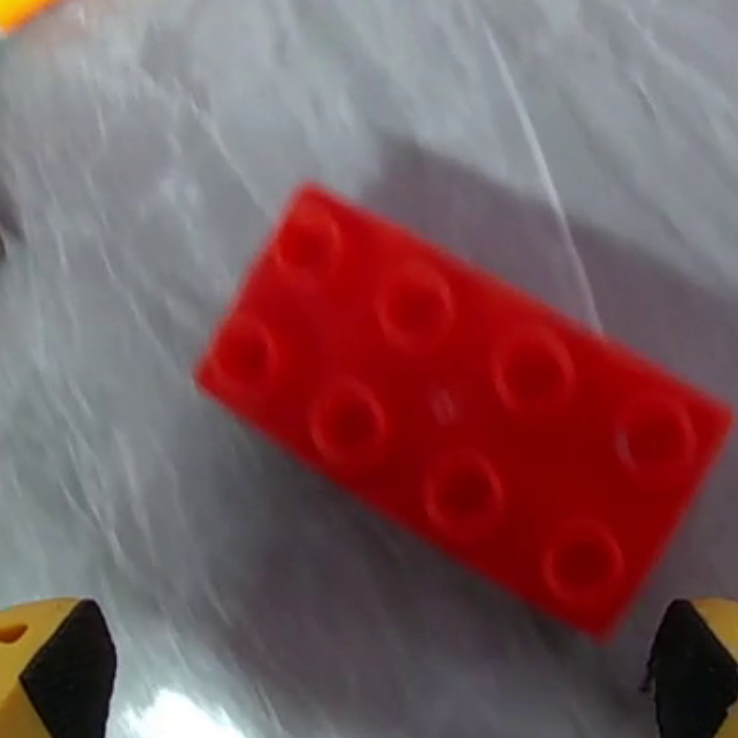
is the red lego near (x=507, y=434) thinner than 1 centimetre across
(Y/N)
N.
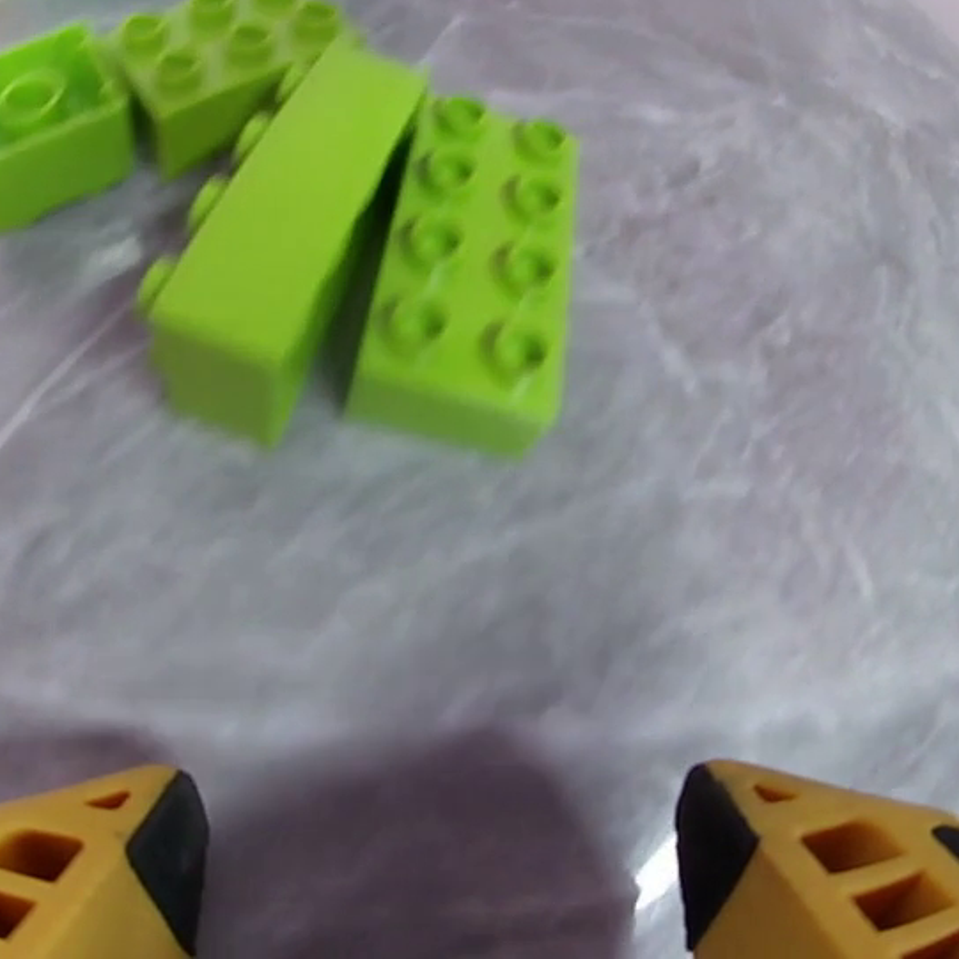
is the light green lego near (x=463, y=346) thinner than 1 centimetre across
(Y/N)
N.
